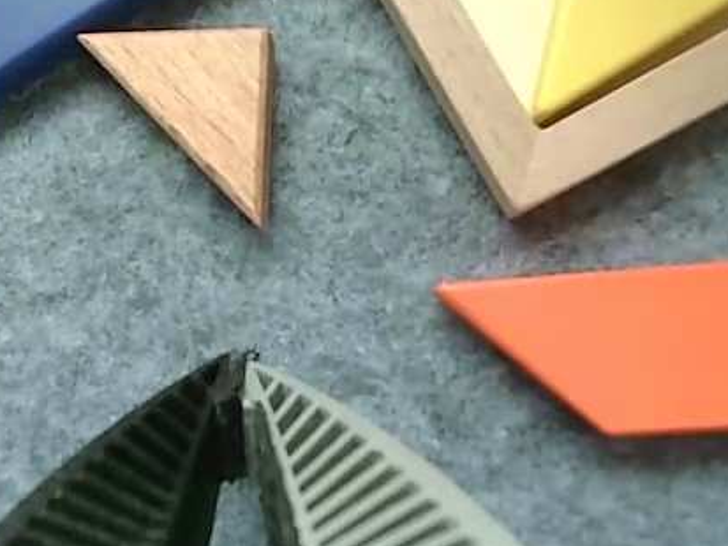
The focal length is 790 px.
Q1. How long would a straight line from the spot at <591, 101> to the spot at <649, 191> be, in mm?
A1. 18 mm

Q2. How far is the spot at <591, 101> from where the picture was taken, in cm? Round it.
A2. 13 cm

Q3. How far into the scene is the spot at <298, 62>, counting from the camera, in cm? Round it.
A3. 14 cm

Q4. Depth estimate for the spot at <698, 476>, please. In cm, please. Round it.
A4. 13 cm

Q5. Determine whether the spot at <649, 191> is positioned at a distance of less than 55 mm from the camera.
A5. no

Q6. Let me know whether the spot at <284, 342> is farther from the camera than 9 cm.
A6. yes

